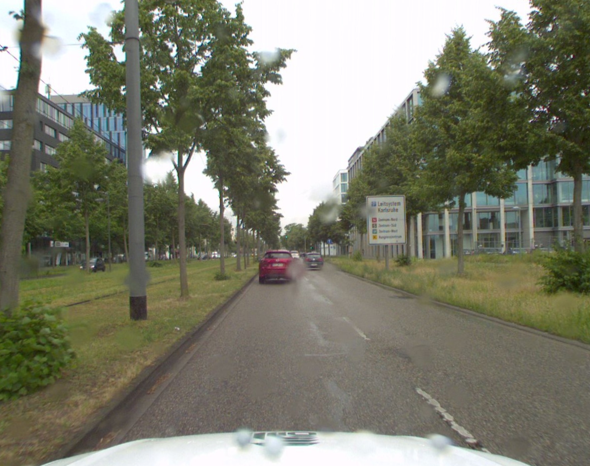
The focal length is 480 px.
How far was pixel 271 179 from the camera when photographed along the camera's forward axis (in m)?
32.5

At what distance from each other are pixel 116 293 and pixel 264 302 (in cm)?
644

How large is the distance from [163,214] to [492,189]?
39357 millimetres

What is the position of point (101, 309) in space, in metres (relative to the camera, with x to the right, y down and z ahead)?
(-5.24, 2.05, 12.71)

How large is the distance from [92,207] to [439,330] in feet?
109

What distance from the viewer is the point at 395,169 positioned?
110ft

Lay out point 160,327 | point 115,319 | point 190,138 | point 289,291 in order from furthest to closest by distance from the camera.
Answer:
point 289,291
point 190,138
point 115,319
point 160,327

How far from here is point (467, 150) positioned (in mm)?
22681

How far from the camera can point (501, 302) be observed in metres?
11.9

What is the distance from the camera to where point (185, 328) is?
8.51 m

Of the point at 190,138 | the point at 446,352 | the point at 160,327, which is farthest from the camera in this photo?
the point at 190,138

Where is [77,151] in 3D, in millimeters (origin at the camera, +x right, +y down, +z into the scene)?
(-14847, -5422, 32237)

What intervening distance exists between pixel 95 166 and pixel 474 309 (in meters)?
29.6

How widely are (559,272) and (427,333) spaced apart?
8.19m

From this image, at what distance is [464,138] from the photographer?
74.9 feet

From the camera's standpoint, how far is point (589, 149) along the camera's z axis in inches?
687

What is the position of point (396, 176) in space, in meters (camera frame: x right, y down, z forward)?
(6.90, -3.83, 33.93)

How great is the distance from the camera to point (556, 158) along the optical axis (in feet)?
57.2

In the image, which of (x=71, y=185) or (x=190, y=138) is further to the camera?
(x=71, y=185)

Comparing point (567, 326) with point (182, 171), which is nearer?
point (567, 326)

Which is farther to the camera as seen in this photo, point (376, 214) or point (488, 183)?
point (376, 214)

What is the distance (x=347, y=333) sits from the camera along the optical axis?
8937mm

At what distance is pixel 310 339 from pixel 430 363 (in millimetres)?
2389
